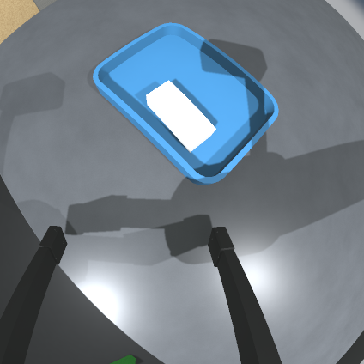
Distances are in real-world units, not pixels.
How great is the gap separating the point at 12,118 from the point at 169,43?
181mm

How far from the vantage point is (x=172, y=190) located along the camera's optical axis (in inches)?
5.85

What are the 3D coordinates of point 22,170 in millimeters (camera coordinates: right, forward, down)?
(-145, 133, -12)

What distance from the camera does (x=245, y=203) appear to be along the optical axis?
6.13 inches

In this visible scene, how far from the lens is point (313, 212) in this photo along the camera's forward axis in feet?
0.542

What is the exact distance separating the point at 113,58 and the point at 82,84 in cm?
3.9

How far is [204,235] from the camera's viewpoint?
14.9 cm

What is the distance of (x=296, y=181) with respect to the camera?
16.5cm

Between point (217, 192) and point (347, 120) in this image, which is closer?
point (217, 192)

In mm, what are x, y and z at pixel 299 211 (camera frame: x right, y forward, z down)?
(116, 163, 27)

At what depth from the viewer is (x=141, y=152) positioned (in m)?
0.149

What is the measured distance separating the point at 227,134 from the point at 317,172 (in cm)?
11.1

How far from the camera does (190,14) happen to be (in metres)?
0.173

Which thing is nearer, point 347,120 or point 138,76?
point 138,76

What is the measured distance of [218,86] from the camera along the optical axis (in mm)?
160
